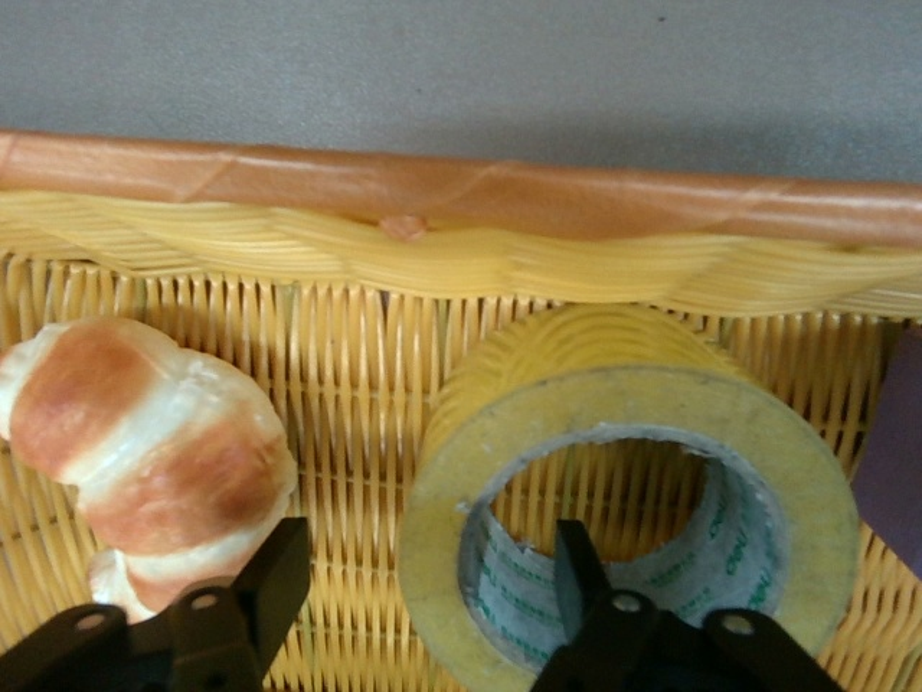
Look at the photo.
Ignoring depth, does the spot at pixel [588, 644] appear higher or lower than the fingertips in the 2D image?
lower
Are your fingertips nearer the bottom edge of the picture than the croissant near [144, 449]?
yes
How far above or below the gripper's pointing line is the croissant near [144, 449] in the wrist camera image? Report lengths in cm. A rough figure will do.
up by 4
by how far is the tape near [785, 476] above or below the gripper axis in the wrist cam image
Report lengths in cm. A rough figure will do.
up by 4
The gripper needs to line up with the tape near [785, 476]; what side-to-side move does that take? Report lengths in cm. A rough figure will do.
right by 8
